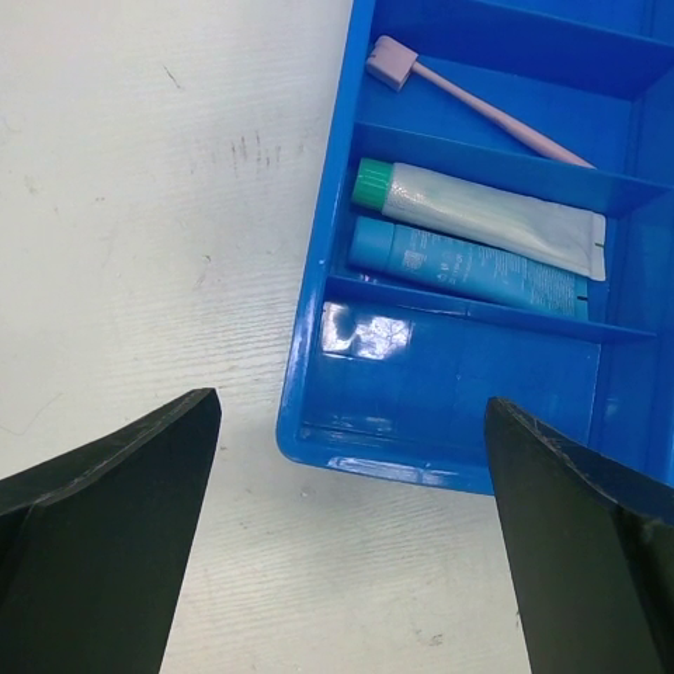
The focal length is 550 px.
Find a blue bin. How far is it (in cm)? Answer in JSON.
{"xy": [396, 368], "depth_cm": 33.8}
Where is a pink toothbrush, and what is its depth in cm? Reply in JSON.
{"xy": [391, 63], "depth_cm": 33.5}
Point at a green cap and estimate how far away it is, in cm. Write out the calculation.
Pixel: (375, 174)
Edge pixels: (367, 207), (377, 162)
Size in the image = √((377 - 367)² + (207 - 162)²) = 46 px
True size ≈ 2.6 cm
Distance = focal length · true size / size in the image = 550 · 2.6 / 46 = 31.1 cm
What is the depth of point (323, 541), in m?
0.33
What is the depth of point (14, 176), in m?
0.33
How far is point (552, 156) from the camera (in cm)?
34.5
